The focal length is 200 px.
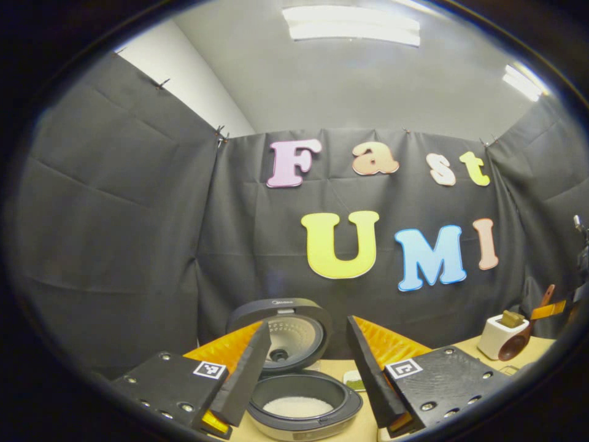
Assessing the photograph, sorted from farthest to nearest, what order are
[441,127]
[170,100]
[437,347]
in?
[441,127]
[170,100]
[437,347]

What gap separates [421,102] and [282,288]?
269.0 centimetres

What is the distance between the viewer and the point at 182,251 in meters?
0.82

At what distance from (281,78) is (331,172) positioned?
2.22 metres

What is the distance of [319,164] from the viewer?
100.4 centimetres

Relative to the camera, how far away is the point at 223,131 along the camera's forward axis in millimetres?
1279

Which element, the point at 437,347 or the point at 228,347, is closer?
the point at 228,347

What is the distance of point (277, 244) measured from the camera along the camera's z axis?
0.89 m

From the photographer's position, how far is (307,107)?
2.35m

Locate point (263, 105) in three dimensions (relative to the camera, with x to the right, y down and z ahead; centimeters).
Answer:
(-51.8, -203.3, 254.2)

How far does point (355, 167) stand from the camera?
95.1 cm

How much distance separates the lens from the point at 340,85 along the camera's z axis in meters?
1.86

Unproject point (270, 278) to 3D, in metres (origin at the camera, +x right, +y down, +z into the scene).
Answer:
(-0.111, 0.289, 0.833)

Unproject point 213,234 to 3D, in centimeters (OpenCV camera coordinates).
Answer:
(-42.2, 8.1, 95.9)

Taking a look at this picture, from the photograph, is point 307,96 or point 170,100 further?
point 307,96

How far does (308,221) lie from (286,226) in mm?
110

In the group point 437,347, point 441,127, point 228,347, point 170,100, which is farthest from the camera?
point 441,127

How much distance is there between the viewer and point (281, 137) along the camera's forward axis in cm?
114.0

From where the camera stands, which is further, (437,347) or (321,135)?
(321,135)

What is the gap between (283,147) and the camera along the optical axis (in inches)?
43.21

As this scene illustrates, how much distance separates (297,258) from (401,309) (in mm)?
521

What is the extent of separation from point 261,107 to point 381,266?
3.04 m

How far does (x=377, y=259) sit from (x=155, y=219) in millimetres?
975
